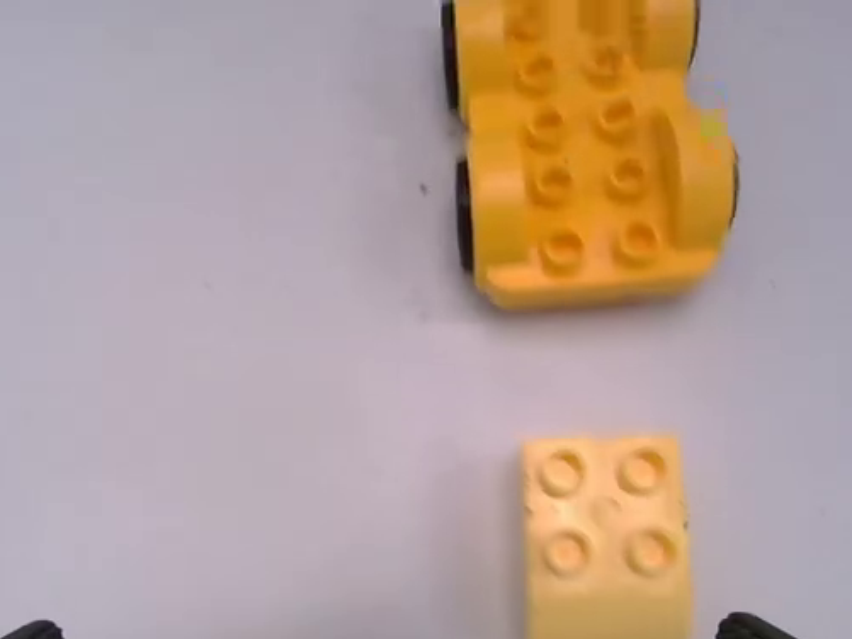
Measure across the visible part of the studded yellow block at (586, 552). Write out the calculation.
True span ≈ 3.1 cm
Edges: (526, 553), (688, 551)
Span in the image = √((688 − 526)² + (553 − 551)²) = 162 px
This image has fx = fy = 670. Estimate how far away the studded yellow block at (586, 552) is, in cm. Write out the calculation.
Distance = focal length × true span / span in the image = 670 × 3.1 / 162 = 12.8 cm
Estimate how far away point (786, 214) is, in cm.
16.5
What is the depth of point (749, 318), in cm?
15.9
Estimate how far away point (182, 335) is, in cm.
17.7
